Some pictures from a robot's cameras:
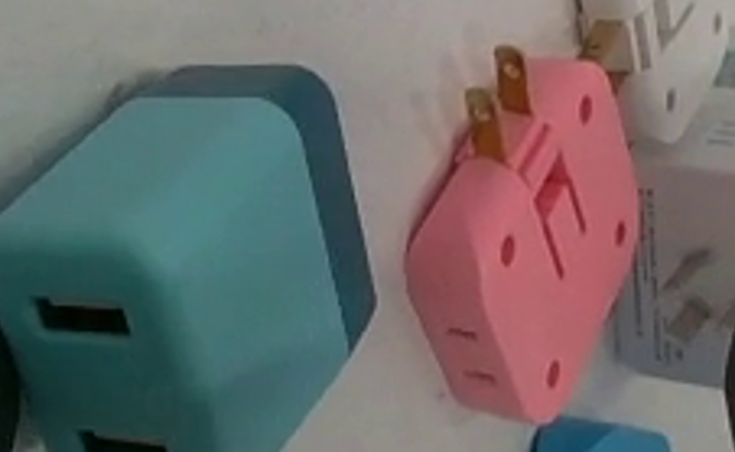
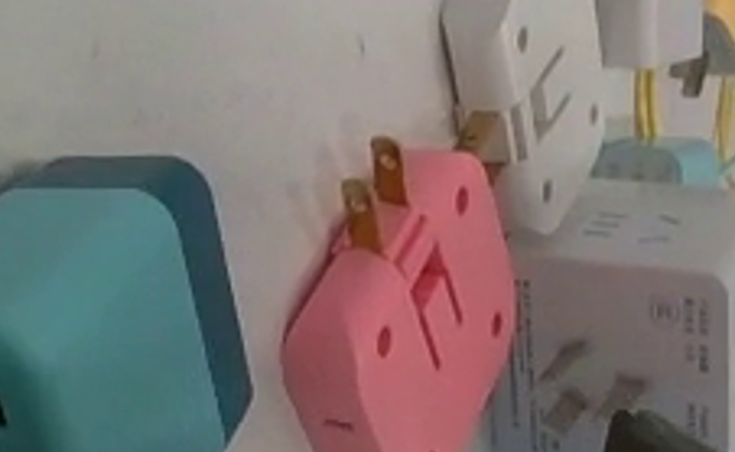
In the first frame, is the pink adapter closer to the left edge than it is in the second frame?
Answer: no
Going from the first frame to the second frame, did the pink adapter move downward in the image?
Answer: yes
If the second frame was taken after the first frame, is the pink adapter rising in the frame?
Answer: no
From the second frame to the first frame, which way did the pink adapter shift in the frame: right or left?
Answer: right
